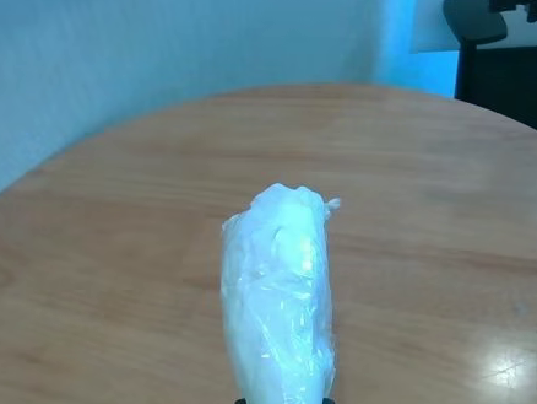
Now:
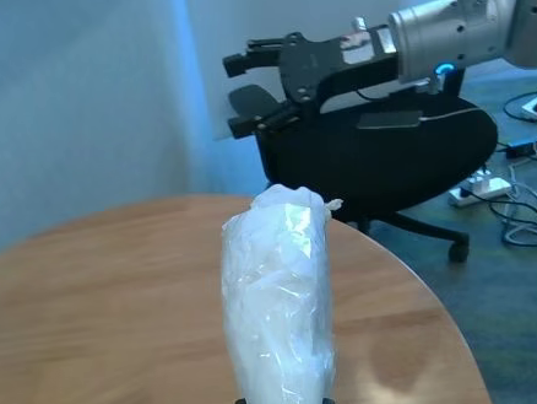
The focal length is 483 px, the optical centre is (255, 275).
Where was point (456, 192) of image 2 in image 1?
out of view
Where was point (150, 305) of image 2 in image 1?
[324, 188]
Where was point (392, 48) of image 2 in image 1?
out of view
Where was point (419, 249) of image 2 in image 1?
out of view
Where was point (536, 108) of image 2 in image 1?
out of view
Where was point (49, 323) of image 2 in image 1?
[216, 181]
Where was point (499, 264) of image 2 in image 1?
out of view
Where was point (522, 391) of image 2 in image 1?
out of view
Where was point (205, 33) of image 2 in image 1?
out of view
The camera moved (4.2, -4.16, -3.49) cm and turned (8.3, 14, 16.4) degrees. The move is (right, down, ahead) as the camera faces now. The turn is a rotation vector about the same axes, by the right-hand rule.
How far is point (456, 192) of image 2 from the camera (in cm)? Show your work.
Same point in image 1: out of view, so can't triangulate
Estimated depth: about 165.2 cm
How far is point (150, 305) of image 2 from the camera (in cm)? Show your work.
Same point in image 1: (324, 188)
Lens distortion: small
With the camera's turn undone = (324, 188) rotated by (-8.3, -14, -16.4) degrees = (190, 259)
Disparity in y = 259 - 305 = -46 px
Pixels from centre = 259 - 275 = -16 px
Depth = (focal length * move down - pixels from centre * move ahead) / disparity = (483 * (-4.16) - (-16) * (-3.49)) / (-46) = (-2009.28 - 55.84) / (-46) = -2065.12 / (-46) = 44.9 cm
